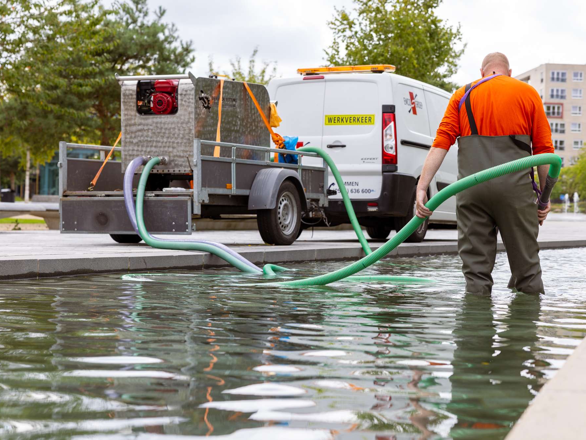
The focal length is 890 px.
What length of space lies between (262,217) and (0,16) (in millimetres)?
14661

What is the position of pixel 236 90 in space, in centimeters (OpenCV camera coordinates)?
(-74, -170, 1164)

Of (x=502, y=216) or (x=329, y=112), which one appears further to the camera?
(x=329, y=112)

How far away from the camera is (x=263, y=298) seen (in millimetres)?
6290

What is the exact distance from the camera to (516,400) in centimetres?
298

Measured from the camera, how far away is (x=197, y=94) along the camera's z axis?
11.1 meters

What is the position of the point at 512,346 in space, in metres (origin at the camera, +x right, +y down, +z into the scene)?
(1.02, 0.59, 4.12)

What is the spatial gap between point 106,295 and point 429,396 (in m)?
3.76

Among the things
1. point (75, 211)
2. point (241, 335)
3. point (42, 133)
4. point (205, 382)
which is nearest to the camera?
point (205, 382)

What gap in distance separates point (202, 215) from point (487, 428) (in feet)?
28.9

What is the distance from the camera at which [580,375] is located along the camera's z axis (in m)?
2.76

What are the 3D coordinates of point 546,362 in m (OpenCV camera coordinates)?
(1.06, 0.59, 3.70)

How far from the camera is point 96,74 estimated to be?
106 feet

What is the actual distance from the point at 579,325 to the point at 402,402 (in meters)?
2.27

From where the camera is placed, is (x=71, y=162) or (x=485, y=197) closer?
(x=485, y=197)

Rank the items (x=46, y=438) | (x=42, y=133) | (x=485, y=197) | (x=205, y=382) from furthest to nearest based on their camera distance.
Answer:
(x=42, y=133)
(x=485, y=197)
(x=205, y=382)
(x=46, y=438)

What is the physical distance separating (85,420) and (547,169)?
14.7 ft

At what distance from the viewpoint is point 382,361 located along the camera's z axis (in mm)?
3735

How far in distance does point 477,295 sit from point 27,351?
11.0 ft

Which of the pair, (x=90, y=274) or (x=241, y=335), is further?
(x=90, y=274)

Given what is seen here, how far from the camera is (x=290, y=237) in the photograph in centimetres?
1180

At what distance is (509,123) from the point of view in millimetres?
5994

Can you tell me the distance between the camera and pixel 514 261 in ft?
20.5
